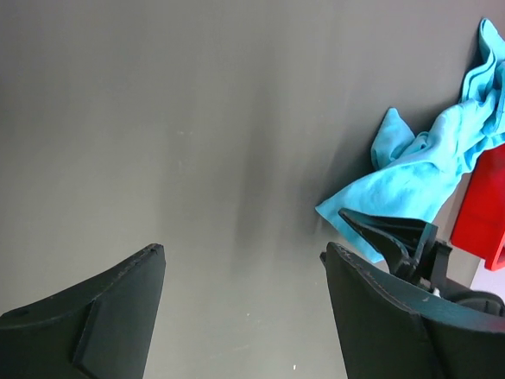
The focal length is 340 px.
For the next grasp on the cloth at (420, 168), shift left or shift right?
Right, judging by the image.
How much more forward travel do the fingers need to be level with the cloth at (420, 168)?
Approx. 18.1cm.
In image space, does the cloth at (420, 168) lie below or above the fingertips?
The cloth at (420, 168) appears above the fingertips in the picture.
